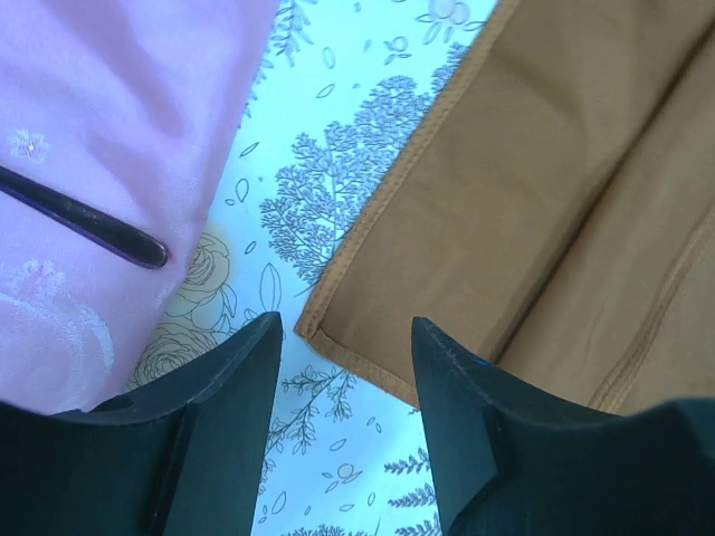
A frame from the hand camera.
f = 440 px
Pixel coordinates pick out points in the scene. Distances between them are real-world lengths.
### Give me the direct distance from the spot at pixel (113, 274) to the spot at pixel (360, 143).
Approximately 0.104 m

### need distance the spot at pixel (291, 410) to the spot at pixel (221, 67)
Approximately 0.134 m

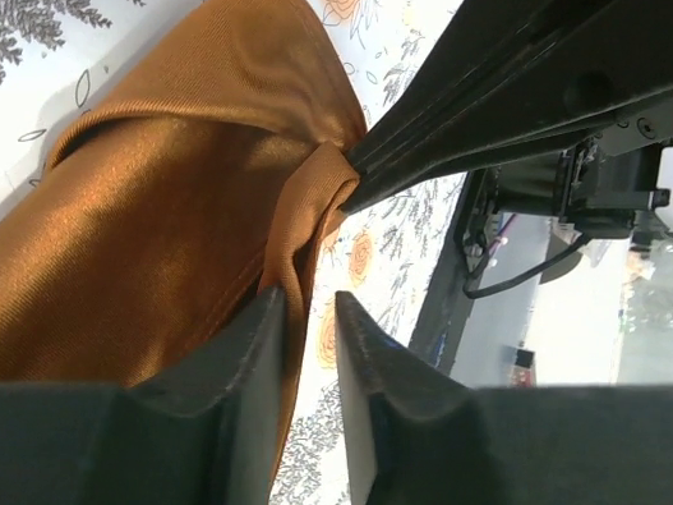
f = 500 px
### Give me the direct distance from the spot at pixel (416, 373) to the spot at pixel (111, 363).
Approximately 0.089 m

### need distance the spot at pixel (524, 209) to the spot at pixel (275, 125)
Approximately 0.368 m

